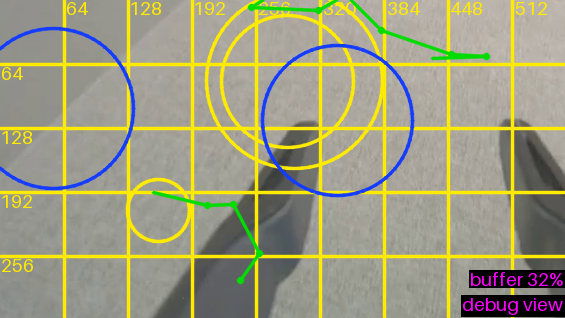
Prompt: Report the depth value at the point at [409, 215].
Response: Around 252 mm

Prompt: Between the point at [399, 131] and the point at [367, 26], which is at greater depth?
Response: The point at [367, 26]

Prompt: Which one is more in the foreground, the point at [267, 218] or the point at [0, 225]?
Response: The point at [267, 218]

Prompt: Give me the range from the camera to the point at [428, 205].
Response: Around 255 mm

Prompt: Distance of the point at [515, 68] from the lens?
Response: Around 315 mm

